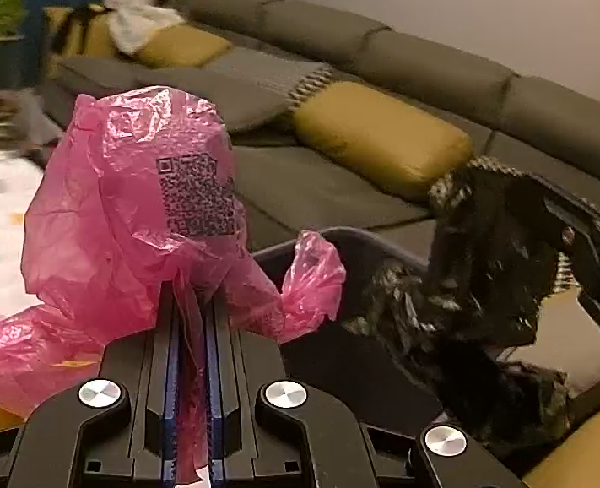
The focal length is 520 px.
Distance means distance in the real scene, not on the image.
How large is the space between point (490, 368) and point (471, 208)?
0.076 m

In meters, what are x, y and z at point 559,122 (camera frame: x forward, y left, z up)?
(1.561, -0.904, 0.370)

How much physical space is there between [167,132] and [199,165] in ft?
0.039

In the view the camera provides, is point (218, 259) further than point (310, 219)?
No

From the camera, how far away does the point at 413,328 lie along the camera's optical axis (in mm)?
242

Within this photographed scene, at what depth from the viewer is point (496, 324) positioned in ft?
0.716

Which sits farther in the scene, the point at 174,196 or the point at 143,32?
the point at 143,32

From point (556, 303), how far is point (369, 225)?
0.752 m

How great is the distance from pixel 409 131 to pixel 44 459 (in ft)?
5.721

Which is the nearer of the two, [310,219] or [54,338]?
[54,338]

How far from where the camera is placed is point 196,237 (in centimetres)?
11.3

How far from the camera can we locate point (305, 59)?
2.257 metres

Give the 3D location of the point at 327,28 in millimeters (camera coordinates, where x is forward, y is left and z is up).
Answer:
(2146, -149, 943)

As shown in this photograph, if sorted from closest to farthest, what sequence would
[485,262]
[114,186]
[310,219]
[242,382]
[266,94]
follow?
[242,382]
[114,186]
[485,262]
[310,219]
[266,94]

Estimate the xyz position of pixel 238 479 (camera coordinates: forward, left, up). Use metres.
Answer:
(0.070, 0.007, -0.035)

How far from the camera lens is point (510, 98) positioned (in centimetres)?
167.0

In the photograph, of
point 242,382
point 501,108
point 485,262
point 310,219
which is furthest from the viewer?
point 501,108

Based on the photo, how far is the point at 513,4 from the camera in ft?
5.711

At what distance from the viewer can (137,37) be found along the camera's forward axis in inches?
95.58

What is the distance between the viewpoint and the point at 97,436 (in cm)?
7.1

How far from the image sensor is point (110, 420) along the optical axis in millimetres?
73

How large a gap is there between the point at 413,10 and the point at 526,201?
2.136 metres

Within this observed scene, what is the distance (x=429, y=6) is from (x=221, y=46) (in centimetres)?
102.5
